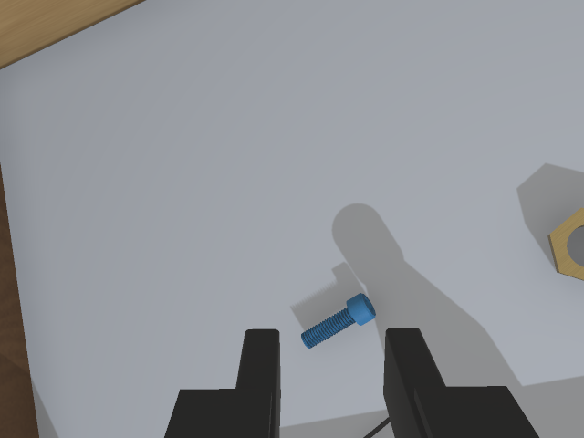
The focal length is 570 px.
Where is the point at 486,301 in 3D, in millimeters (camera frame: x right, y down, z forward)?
(121, 51, 355)

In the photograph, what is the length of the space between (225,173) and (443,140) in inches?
6.26

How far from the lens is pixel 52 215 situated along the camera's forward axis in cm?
48.3

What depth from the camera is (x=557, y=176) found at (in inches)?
13.64

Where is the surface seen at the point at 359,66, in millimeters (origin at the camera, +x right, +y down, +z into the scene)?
(47, -106, 398)

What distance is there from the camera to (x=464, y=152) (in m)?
0.37

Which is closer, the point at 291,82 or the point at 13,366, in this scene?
the point at 291,82

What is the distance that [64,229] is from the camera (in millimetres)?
477

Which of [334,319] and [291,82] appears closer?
[334,319]

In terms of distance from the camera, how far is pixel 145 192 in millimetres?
451

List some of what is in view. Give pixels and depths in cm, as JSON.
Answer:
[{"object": "bolt", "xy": [340, 320], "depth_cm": 37.2}]

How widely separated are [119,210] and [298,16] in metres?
0.20

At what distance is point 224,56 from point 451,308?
0.25 m

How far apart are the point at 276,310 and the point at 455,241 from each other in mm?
132

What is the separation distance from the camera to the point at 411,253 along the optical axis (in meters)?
0.37

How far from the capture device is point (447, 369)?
359mm

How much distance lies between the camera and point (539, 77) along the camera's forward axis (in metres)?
0.35

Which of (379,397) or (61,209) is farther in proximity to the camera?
(61,209)
